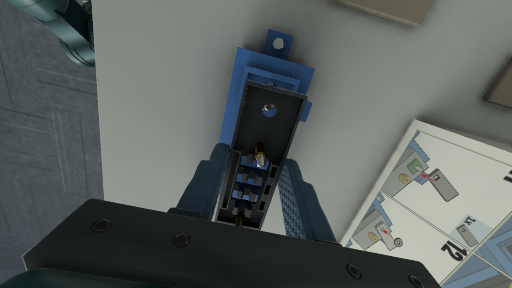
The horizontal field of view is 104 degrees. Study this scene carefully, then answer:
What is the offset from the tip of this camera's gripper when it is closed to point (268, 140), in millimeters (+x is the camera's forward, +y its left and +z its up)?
(-9, -10, 16)

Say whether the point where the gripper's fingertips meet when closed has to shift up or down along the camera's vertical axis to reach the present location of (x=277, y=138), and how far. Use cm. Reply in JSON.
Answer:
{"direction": "up", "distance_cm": 1.8}

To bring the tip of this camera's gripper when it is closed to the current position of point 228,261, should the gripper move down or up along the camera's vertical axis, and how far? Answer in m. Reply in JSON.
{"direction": "down", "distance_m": 0.017}

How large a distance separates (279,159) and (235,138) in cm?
3.7

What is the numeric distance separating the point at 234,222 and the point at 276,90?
0.113 m

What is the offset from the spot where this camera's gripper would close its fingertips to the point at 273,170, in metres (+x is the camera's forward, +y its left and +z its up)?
(0.001, -0.014, -0.006)

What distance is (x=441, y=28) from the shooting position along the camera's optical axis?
184 millimetres

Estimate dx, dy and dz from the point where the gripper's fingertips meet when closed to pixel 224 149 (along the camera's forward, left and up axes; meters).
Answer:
(-0.015, 0.020, 0.010)

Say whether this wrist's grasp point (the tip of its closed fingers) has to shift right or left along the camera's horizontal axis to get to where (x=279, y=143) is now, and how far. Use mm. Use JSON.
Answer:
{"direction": "right", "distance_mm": 18}

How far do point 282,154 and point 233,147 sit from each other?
0.119 feet

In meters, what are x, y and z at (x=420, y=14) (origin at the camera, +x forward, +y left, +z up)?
(0.173, -0.142, 0.112)

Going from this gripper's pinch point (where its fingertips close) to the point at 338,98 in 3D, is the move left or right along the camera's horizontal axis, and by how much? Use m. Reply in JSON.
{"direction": "right", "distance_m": 0.088}

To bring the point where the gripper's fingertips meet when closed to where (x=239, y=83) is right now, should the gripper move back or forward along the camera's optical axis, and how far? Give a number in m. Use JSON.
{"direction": "forward", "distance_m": 0.024}

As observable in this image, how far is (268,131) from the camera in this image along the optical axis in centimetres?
14.1

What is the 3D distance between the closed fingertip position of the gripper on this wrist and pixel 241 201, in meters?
0.037

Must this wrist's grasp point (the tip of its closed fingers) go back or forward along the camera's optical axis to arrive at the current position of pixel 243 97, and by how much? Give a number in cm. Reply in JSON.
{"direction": "back", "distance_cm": 2.7}

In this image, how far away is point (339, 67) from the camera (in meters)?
0.198

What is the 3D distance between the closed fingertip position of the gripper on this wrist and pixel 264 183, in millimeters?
19

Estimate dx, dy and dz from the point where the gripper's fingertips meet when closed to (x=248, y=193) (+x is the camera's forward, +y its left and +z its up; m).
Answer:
(0.006, 0.005, -0.025)

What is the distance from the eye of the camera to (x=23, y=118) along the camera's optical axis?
103.3 cm
